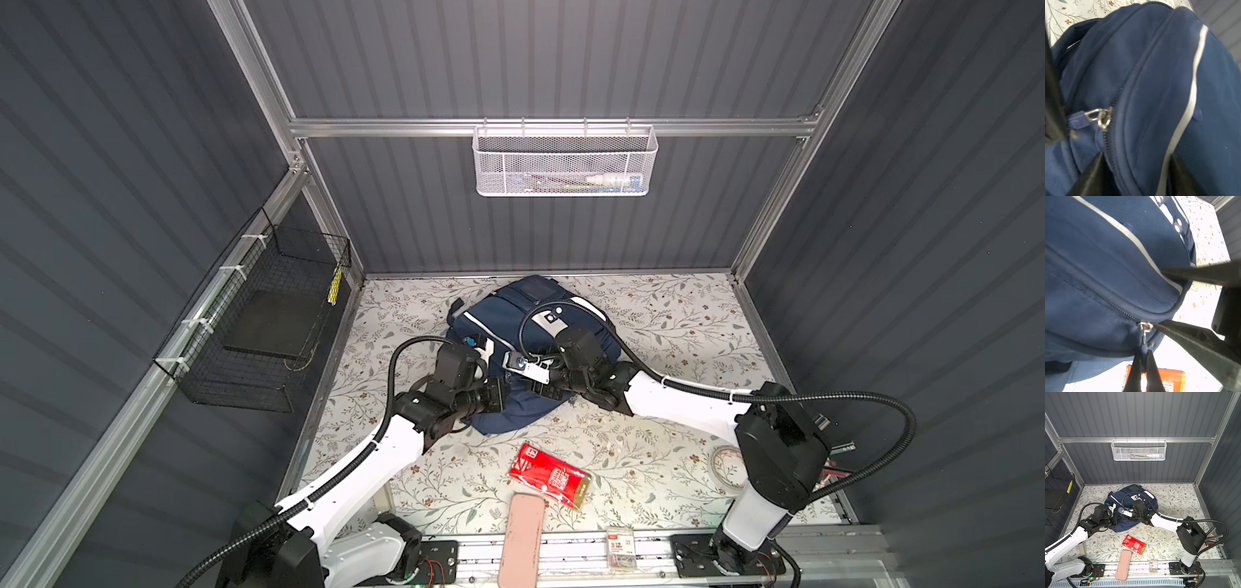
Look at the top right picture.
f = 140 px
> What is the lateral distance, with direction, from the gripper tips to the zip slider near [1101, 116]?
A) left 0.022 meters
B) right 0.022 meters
A)
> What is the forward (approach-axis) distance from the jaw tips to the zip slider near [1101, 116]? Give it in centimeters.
0.6 centimeters
